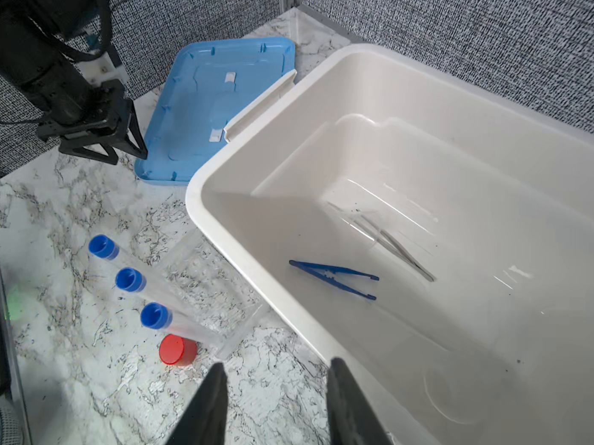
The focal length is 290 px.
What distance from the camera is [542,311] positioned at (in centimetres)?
33.2

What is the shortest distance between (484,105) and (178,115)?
453mm

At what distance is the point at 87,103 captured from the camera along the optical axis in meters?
0.305

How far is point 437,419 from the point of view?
11.59 inches

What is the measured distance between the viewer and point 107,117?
0.989ft

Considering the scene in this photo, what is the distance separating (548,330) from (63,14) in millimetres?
559

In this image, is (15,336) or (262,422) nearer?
(262,422)

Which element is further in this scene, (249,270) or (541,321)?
(541,321)

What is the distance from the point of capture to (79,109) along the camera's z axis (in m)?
0.297

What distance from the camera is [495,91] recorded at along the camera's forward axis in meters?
0.474

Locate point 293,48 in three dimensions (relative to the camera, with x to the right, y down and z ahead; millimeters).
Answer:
(-10, -321, 553)

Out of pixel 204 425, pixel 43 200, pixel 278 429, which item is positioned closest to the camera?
pixel 204 425

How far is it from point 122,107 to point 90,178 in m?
0.192

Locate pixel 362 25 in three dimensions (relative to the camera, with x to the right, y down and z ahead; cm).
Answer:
(13.0, -37.6, 58.6)

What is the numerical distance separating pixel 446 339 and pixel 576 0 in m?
0.396

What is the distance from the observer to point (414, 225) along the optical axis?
38.4cm

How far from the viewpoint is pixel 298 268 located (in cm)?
36.7

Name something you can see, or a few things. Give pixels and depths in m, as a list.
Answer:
- silver tweezers (407,259): 0.364 m
- dark blue tweezers (318,267): 0.362 m
